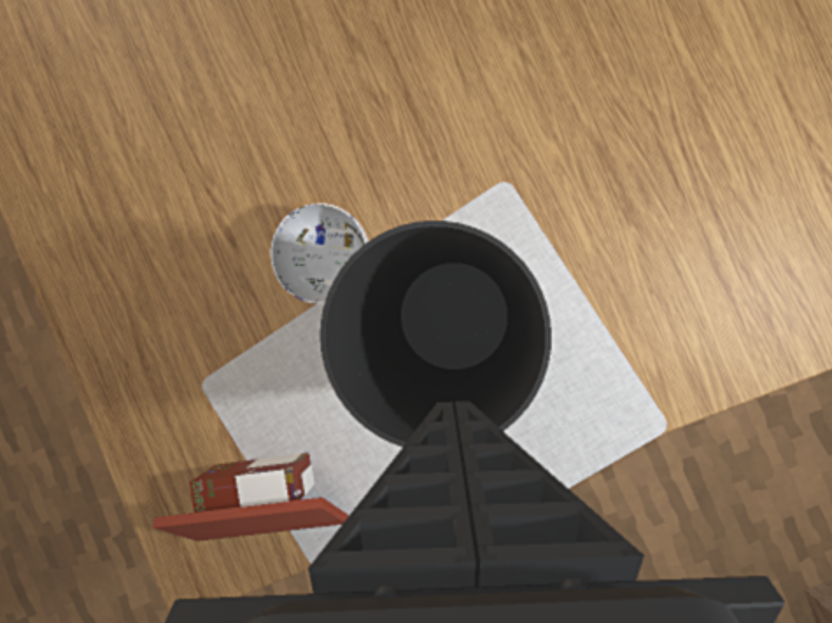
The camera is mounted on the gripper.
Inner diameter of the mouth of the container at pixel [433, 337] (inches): 4.9
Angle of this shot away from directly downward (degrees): 8
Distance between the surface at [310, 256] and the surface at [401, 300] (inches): 4.3
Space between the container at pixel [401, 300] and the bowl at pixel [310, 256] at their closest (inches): 1.3
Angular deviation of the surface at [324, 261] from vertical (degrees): 90
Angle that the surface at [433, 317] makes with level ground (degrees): 0
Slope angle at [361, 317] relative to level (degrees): 88
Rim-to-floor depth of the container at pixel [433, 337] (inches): 8.4
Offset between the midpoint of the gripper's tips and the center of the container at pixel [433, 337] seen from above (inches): 1.0
